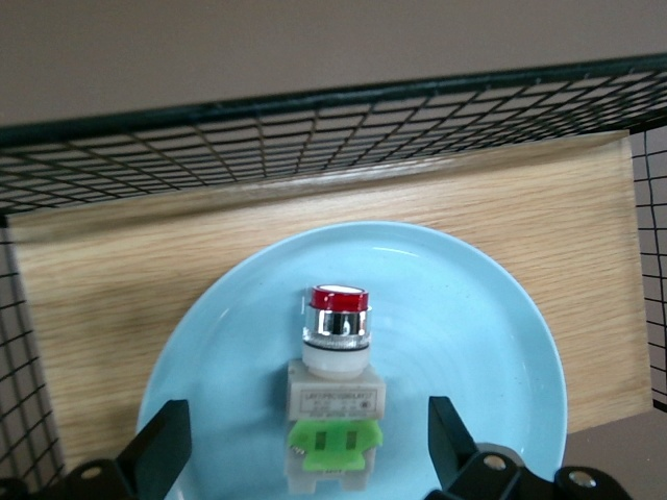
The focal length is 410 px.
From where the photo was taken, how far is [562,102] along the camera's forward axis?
12.3 cm

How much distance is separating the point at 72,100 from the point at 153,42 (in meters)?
0.075

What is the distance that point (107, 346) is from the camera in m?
0.168

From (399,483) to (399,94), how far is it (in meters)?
0.181

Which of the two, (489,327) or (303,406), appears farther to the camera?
(489,327)

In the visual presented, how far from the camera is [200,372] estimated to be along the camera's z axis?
171mm

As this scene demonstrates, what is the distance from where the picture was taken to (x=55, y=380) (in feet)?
0.542

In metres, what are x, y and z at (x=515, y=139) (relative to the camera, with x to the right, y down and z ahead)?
(0.082, -0.053, 0.185)

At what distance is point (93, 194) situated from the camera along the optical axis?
150mm

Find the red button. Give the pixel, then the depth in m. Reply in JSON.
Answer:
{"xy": [335, 393], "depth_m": 0.157}

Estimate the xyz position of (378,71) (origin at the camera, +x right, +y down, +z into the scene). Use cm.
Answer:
(3.6, -15.5, 34.1)

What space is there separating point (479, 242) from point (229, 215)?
118 mm

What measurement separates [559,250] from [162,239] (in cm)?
18.9

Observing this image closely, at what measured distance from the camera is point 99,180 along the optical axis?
5.14 inches

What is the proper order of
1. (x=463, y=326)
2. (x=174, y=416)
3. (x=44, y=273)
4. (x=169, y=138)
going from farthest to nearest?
(x=463, y=326)
(x=44, y=273)
(x=174, y=416)
(x=169, y=138)

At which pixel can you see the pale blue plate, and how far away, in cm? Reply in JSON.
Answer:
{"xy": [469, 345], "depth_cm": 19.5}

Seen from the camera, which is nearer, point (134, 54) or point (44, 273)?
point (44, 273)

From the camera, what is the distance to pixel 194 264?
17.3 cm

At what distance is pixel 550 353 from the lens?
0.624ft
